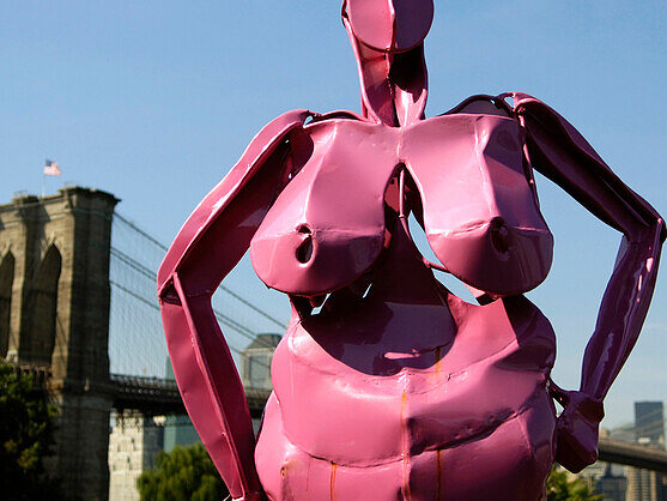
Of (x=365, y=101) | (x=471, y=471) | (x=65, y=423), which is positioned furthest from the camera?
(x=65, y=423)

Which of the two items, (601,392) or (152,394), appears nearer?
(601,392)

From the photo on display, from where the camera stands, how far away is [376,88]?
3.78 meters

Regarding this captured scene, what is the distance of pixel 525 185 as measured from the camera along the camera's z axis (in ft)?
11.2

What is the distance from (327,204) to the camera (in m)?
3.33

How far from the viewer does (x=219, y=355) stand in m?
3.58

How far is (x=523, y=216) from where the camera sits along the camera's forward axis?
3.29 m

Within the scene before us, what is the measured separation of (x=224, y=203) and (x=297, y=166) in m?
0.27

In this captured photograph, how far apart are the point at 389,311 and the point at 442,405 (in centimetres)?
40

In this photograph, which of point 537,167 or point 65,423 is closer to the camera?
point 537,167

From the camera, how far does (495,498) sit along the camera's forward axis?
3111 millimetres

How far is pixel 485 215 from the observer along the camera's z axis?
322cm

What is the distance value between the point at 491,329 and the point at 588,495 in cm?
631

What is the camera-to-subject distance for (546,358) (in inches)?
131

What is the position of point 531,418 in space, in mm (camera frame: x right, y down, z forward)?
(557, 475, 3189)

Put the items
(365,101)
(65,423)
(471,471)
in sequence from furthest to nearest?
(65,423) → (365,101) → (471,471)

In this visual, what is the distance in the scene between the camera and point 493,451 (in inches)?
122

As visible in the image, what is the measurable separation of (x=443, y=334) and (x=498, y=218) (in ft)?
1.27

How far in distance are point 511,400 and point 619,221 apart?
96 centimetres

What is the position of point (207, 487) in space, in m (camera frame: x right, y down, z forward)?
(-3.94, 7.41, 35.47)

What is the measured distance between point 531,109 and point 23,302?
124ft

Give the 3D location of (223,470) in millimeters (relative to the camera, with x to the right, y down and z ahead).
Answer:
(-349, 696, 3588)
